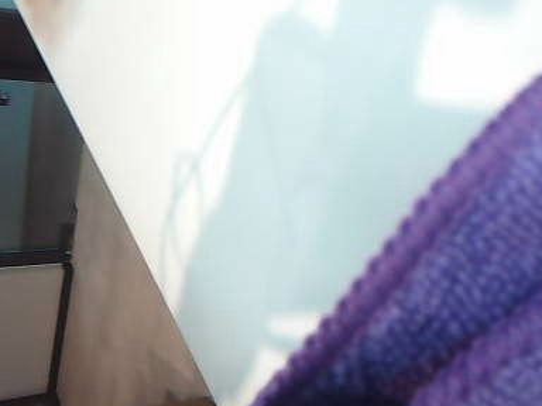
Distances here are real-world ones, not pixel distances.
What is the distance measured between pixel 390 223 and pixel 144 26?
0.814 feet

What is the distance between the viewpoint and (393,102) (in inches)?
8.03

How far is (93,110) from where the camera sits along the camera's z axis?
497mm

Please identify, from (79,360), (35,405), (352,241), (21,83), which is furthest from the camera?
(35,405)

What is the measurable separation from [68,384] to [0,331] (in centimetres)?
51.7

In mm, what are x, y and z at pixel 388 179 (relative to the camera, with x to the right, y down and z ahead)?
(38, -8, 207)

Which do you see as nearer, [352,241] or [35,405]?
[352,241]

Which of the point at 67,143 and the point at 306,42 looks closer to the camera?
the point at 306,42

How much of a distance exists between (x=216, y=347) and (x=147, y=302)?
8.046 feet

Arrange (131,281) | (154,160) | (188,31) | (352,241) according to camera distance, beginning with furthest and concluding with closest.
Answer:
(131,281), (154,160), (188,31), (352,241)

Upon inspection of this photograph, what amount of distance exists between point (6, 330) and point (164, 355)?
1856 mm

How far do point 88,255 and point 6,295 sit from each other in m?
0.694

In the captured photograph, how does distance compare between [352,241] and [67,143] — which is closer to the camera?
[352,241]

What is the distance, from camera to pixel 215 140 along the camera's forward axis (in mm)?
318

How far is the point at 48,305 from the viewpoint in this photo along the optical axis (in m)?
4.022

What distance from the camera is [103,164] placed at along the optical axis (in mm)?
484

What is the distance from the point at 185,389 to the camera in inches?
93.70

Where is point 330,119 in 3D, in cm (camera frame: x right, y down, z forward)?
(2.2, -3.1, 23.3)

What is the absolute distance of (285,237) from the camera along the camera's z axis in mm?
263

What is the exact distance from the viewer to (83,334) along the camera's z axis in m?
3.629

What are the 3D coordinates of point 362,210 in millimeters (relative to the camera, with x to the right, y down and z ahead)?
(31, 3, 220)

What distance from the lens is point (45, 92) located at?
336.4cm

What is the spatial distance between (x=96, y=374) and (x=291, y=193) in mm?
3443
